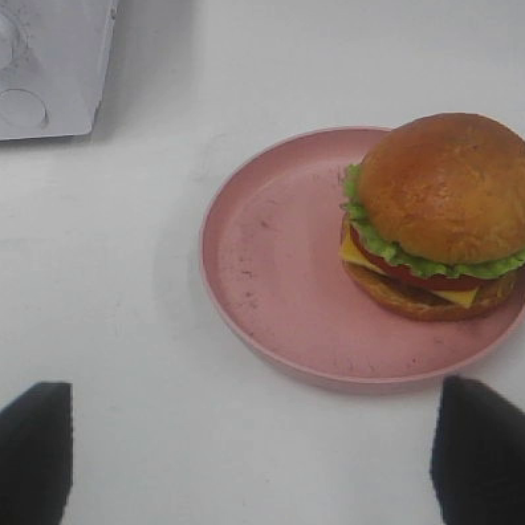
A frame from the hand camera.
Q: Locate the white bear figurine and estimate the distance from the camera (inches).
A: No white bear figurine in view.
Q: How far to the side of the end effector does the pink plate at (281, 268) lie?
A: Right by 1.0 in.
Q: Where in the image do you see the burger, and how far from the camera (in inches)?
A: (450, 215), 13.5 in
